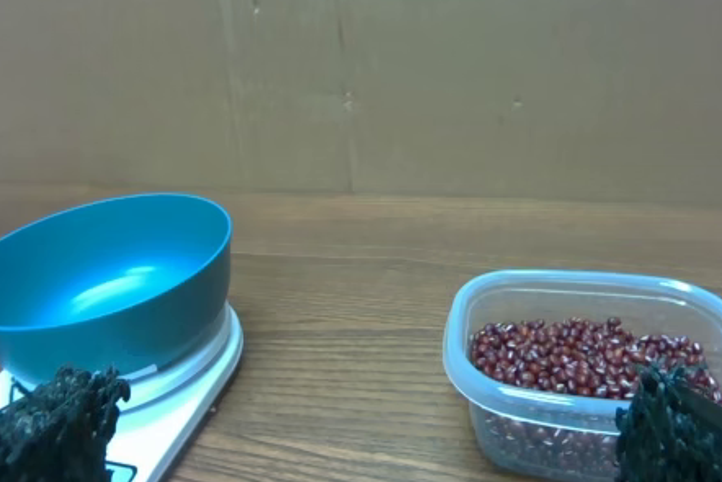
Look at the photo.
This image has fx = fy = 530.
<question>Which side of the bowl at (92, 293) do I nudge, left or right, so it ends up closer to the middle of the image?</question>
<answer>left</answer>
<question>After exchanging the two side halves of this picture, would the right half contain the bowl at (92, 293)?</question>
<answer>yes</answer>
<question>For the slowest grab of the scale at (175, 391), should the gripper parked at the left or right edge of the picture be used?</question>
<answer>right</answer>
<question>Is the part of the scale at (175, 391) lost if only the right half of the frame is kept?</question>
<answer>yes</answer>
